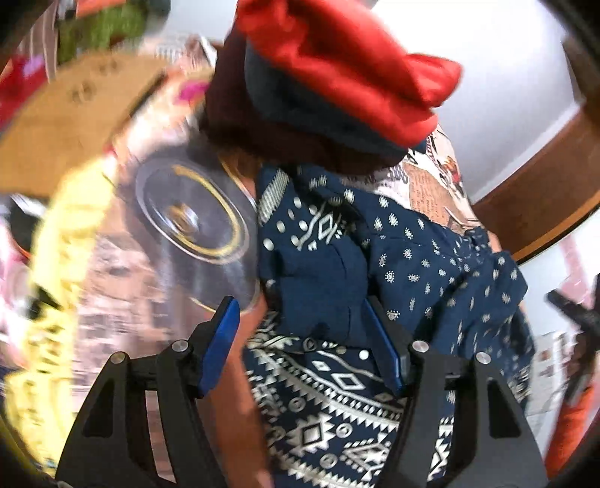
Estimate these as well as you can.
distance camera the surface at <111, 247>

Approx. 13.3 cm

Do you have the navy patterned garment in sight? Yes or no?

Yes

